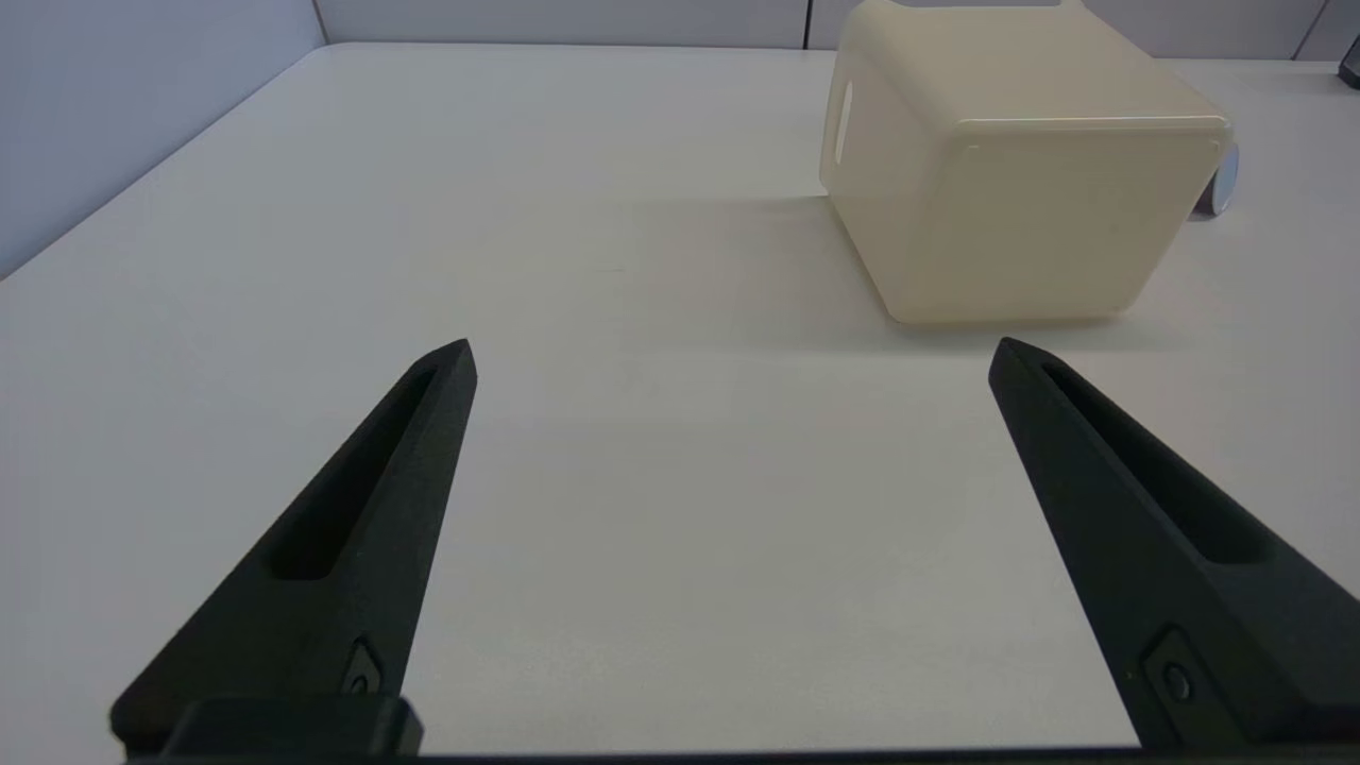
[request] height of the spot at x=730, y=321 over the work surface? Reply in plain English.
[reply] It's 0.000 m up.
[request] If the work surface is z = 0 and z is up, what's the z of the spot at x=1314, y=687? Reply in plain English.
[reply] It's 0.115 m up.
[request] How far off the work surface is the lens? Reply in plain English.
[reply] It's 0.176 m up.
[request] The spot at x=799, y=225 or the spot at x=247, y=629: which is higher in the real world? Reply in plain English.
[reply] The spot at x=247, y=629 is higher.
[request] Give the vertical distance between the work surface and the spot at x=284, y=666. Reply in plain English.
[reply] Its height is 0.114 m.
